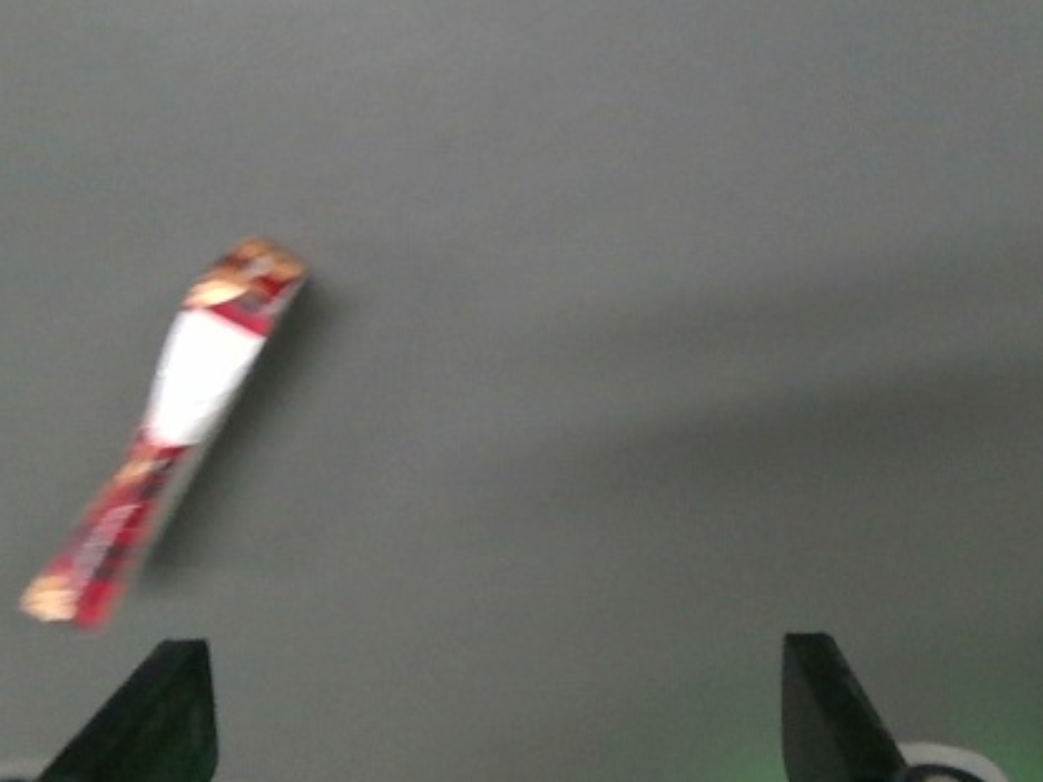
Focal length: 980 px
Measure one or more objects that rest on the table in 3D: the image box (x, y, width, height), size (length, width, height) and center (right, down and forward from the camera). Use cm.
- red snack stick packet: [20, 239, 287, 390], [25.9, 5.1, 8.6], [-20.8, 3.0, 58.6] cm

